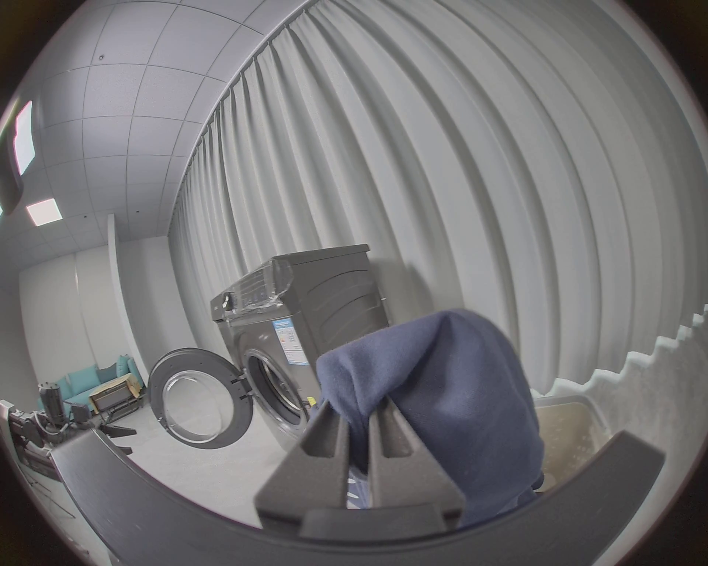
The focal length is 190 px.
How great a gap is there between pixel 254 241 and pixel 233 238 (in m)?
0.303

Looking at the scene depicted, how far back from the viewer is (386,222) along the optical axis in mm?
818

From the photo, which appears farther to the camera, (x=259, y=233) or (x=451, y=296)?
(x=259, y=233)

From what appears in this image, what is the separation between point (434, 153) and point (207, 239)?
2155 millimetres

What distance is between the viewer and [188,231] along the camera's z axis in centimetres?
212.2

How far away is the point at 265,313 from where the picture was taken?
0.418 m

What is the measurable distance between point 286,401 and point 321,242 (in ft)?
2.548

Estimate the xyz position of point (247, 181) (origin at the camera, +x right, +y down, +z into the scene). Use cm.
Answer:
(-77.5, -73.2, 118.4)

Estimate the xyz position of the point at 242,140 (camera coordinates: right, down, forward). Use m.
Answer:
(-0.892, -1.128, 1.162)

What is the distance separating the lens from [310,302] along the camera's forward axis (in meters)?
0.415

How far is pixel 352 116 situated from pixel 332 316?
2.988 feet

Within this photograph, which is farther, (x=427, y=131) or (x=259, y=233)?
(x=259, y=233)

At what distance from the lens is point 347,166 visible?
30.78 inches

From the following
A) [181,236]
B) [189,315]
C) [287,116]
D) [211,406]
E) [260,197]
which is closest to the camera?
[211,406]

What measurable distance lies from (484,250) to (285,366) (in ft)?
2.374

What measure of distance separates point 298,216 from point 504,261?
0.993 metres

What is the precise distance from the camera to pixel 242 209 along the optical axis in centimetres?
124.9

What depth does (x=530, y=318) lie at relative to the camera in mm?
559

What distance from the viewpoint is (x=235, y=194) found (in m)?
1.265

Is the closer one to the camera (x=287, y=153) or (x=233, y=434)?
(x=233, y=434)

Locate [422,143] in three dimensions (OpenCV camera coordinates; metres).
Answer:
(0.267, -0.550, 0.632)

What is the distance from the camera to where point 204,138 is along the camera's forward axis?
1.563 metres

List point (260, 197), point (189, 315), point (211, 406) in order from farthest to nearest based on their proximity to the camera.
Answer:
point (189, 315)
point (260, 197)
point (211, 406)
